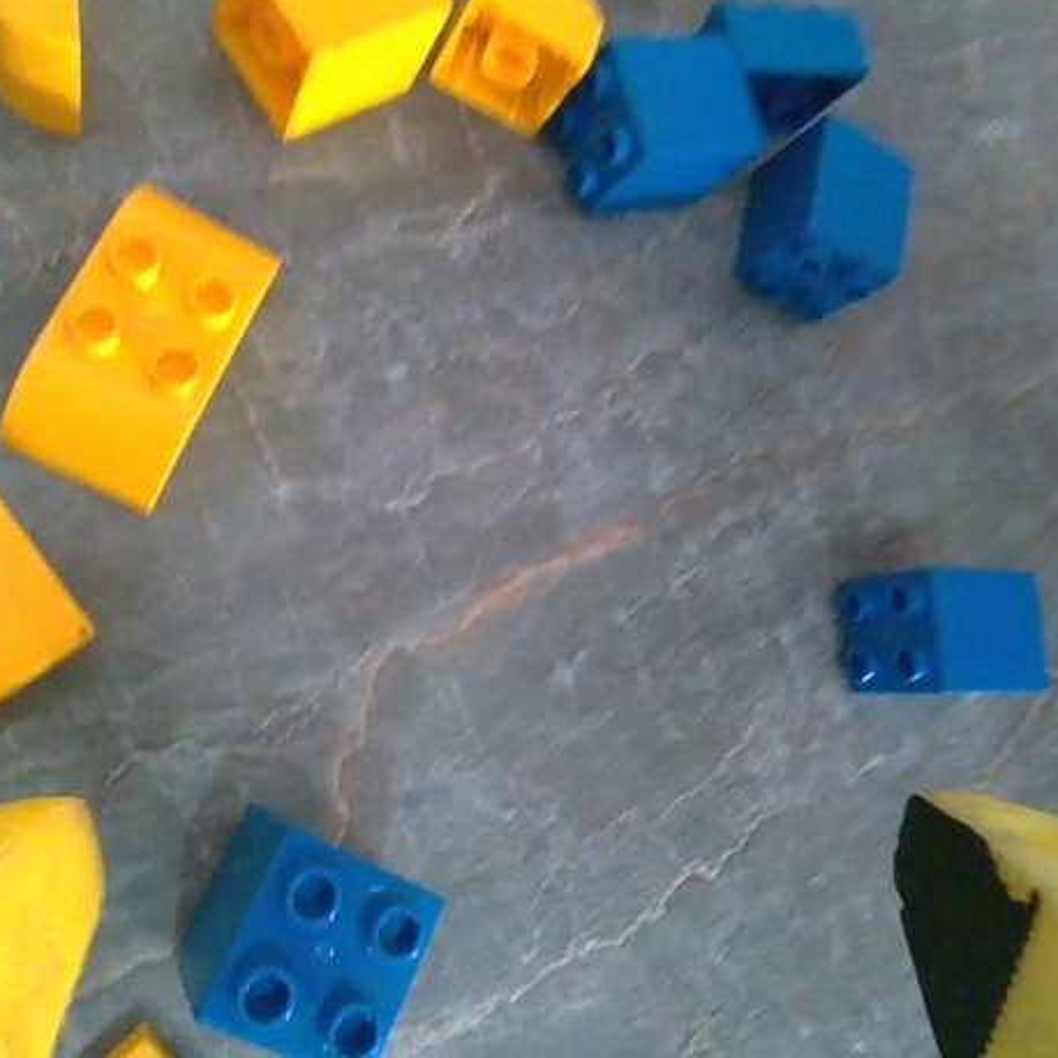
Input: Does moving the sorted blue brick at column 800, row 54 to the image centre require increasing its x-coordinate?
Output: No.
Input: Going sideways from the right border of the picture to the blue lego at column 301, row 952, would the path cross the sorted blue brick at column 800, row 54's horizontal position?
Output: Yes.
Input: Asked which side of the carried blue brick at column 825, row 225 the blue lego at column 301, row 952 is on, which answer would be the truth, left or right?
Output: Left.
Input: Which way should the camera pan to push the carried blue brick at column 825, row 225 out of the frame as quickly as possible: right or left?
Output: Left.
